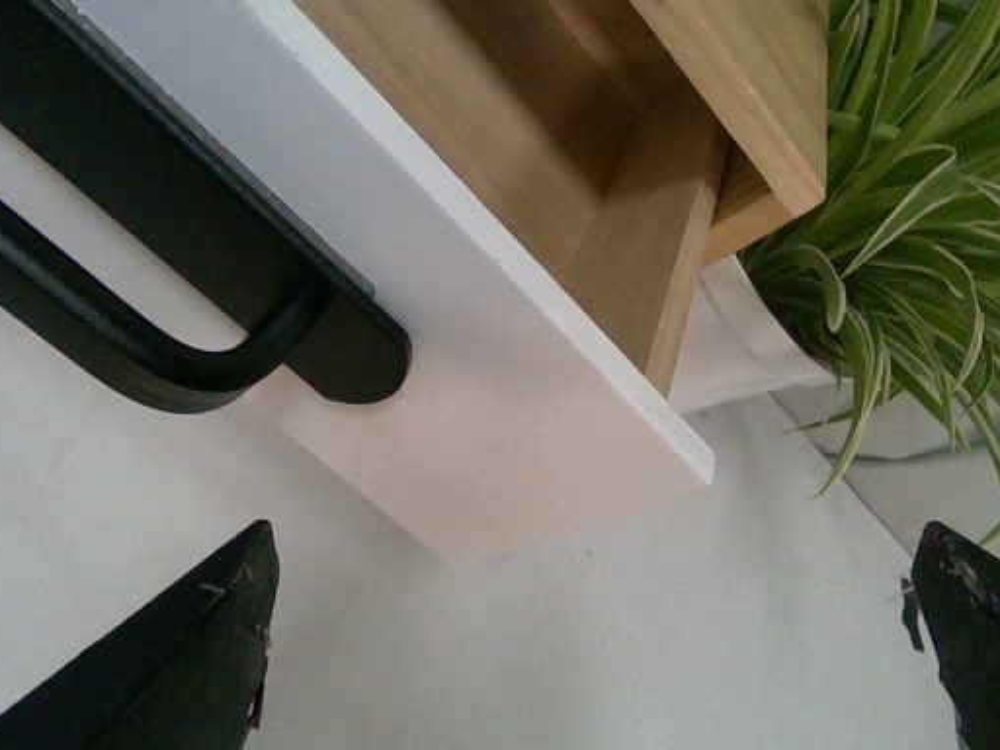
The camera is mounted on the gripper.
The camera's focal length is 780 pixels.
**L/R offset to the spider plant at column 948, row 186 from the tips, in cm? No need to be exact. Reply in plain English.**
14 cm to the right, more or less.

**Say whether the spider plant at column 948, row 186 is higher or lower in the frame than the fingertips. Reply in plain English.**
The spider plant at column 948, row 186 is higher in the frame.

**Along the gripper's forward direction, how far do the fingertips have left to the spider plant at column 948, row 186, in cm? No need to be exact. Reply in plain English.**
Roughly 19 cm ahead of the tips.

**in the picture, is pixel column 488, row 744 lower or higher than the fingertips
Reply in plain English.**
In the picture, pixel column 488, row 744 appears lower than the fingertips.

